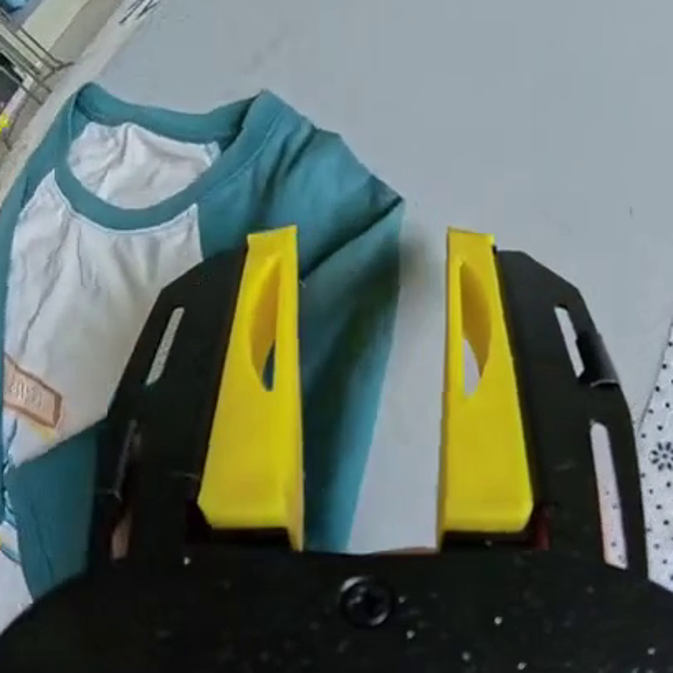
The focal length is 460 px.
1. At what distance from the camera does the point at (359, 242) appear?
Around 29.1 cm
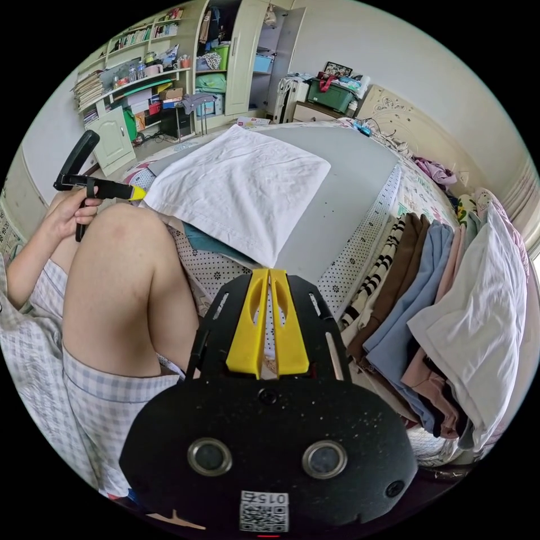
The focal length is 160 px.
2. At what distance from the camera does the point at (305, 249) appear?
Around 35.6 cm
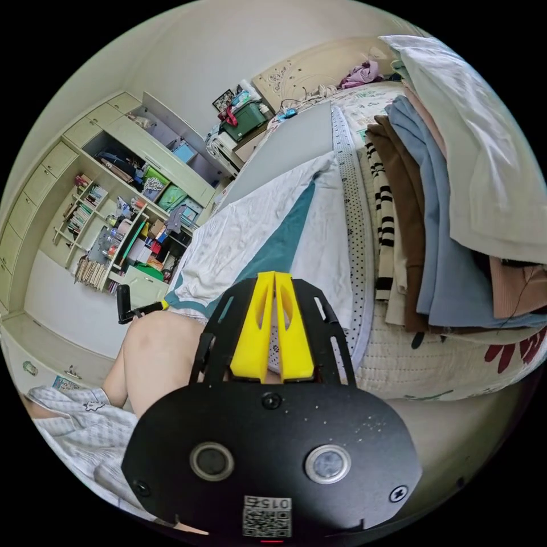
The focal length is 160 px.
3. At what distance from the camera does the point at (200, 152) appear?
Around 293.4 cm
